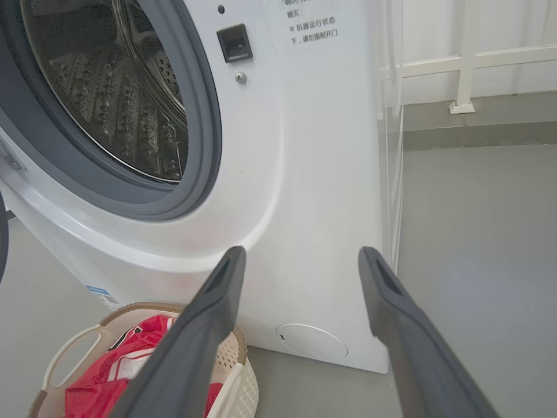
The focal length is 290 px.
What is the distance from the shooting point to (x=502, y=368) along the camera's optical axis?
0.367 meters

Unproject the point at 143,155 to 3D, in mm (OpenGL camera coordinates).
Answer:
(-268, 106, -574)

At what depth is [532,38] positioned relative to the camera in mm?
700

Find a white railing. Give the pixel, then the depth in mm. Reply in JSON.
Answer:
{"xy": [467, 57], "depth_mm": 756}

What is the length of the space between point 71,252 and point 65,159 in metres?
0.175

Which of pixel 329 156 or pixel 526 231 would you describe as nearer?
pixel 329 156

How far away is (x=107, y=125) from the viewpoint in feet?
1.791

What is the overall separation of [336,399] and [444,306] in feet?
0.781

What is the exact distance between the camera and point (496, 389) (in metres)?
0.349

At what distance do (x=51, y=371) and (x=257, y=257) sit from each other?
379 mm

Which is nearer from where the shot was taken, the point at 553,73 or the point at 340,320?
the point at 340,320

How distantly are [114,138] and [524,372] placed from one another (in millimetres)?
765

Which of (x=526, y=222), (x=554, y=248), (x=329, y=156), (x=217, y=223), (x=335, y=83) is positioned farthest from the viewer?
(x=526, y=222)

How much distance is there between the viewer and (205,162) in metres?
0.275

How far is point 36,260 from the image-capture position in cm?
91.9

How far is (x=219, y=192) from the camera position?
0.978 feet

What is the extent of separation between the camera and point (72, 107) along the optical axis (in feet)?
1.405

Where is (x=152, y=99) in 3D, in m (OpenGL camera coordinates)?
(-0.274, 0.240, -0.626)
